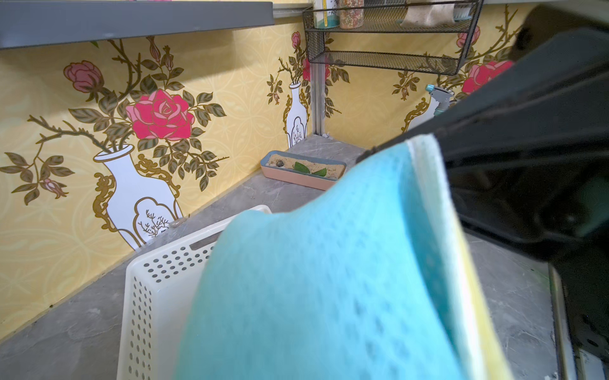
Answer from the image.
From the end effector fingertips to the basket at 158,263 it is 408 millimetres.
